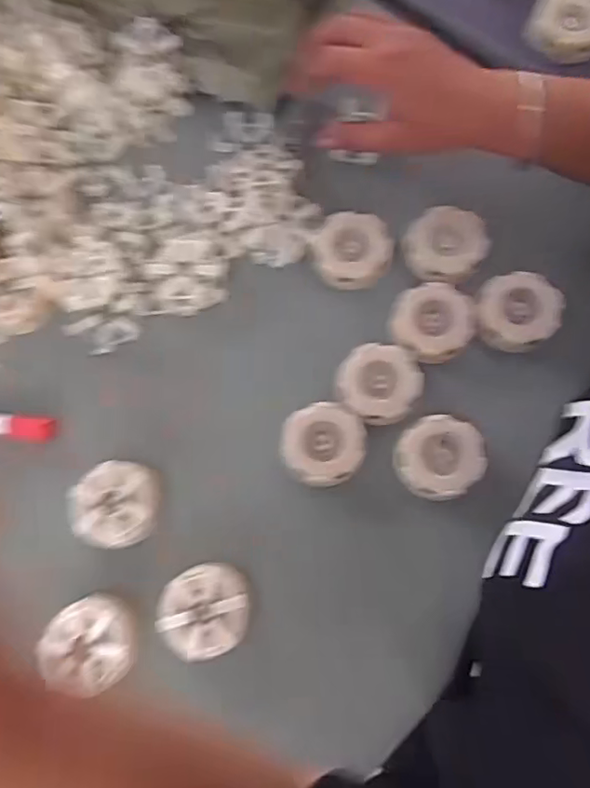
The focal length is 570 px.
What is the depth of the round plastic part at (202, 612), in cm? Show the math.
Endpoints: (202, 563), (202, 661)
Real size ≈ 7.4 cm
Apparent size = 661 − 563 = 98 px
Distance = focal length × real size ÷ apparent size = 570 × 7.4 ÷ 98 = 43.0 cm
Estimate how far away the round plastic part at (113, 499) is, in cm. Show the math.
Endpoints: (67, 502), (160, 502)
Real size ≈ 7.3 cm
Apparent size = 160 − 67 = 93 px
Distance = focal length × real size ÷ apparent size = 570 × 7.3 ÷ 93 = 44.7 cm
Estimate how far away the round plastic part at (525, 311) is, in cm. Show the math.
Endpoints: (475, 308), (564, 308)
Real size ≈ 7.2 cm
Apparent size = 564 − 475 = 89 px
Distance = focal length × real size ÷ apparent size = 570 × 7.2 ÷ 89 = 46.1 cm
